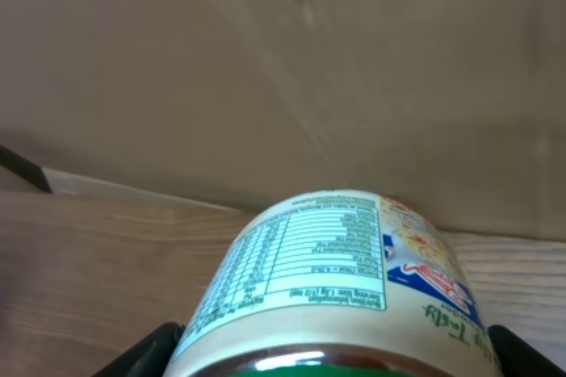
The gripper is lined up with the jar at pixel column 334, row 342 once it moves 0 millimetres left and 24 millimetres up.
